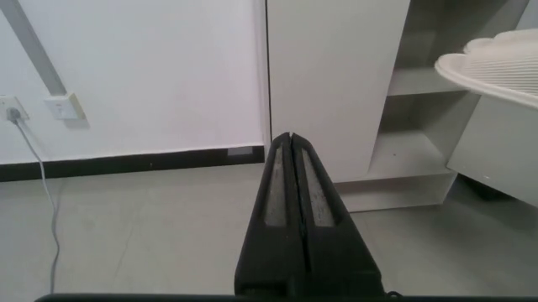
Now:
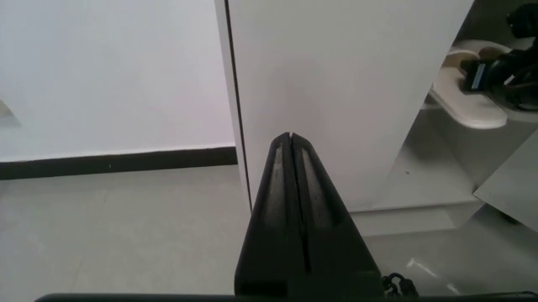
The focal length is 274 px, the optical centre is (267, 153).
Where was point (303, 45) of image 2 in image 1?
[315, 44]
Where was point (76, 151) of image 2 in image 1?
[128, 150]
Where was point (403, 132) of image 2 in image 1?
[380, 106]
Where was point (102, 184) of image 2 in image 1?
[145, 179]
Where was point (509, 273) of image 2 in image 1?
[482, 234]
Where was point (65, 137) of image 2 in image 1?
[122, 137]
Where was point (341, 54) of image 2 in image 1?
[336, 49]
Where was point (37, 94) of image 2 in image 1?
[109, 101]
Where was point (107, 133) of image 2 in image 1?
[155, 134]
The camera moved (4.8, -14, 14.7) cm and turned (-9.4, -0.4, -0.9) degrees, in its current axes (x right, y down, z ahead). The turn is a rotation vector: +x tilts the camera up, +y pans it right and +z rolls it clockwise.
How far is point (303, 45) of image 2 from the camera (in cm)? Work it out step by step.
Match in image 1: (315, 44)
Lens distortion: small
With the camera's turn undone = (315, 44) rotated by (9.4, 0.4, 0.9) degrees = (323, -12)
Disparity in y = -12 - 45 = -57 px
Pixels from centre = -12 - 153 = -165 px
Depth = (focal length * move down - pixels from centre * move ahead) / disparity = (274 * (-14) - (-165) * 14.7) / (-57) = (-3836 - (-2425.5)) / (-57) = -1410.5 / (-57) = 24.7 cm
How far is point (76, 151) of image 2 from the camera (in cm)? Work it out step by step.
Match in image 1: (128, 150)
Lens distortion: small
With the camera's turn undone = (128, 150) rotated by (9.4, 0.4, 0.9) degrees = (129, 102)
Disparity in x = 129 - 76 = 53 px
Pixels from centre = 129 - 267 = -138 px
Depth = (focal length * move right - pixels from centre * move ahead) / disparity = (274 * 4.8 - (-138) * 14.7) / 53 = (1315.2 - (-2028.6)) / 53 = 3343.8 / 53 = 63.1 cm
